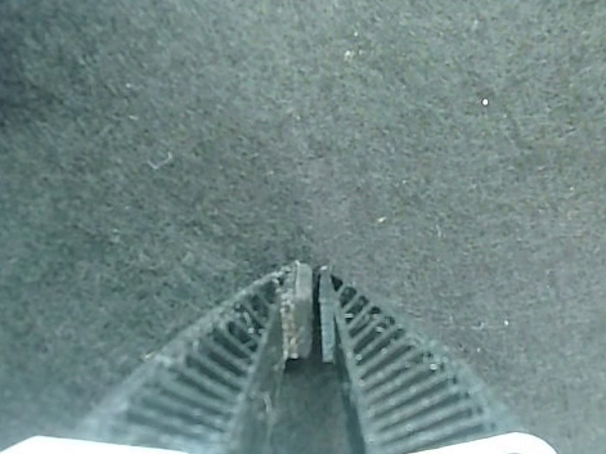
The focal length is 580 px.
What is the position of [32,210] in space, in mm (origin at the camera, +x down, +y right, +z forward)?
(-4, -54, 122)

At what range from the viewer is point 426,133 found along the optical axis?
4.73 inches

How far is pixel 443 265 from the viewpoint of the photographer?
12.2 cm

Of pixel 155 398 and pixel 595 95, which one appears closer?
pixel 155 398

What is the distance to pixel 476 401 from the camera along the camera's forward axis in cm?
8.3

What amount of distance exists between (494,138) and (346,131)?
0.032 metres

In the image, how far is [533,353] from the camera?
0.404 ft

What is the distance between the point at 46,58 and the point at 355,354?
0.278 ft

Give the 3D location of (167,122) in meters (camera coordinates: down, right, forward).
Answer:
(-0.021, -0.027, 0.120)

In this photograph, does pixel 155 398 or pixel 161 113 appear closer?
pixel 155 398

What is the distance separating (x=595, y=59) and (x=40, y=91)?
0.377 ft

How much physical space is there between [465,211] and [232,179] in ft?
0.162

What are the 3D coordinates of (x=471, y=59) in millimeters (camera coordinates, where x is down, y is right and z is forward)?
(-35, 36, 119)

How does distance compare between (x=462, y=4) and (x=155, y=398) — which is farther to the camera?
(x=462, y=4)

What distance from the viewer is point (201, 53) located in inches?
4.71

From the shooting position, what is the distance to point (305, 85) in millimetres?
120

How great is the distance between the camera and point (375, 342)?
0.097 m

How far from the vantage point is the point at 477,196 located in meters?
0.121

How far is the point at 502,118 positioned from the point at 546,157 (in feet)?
0.041

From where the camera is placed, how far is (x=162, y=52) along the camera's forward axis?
120 millimetres

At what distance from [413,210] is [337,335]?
3.3cm
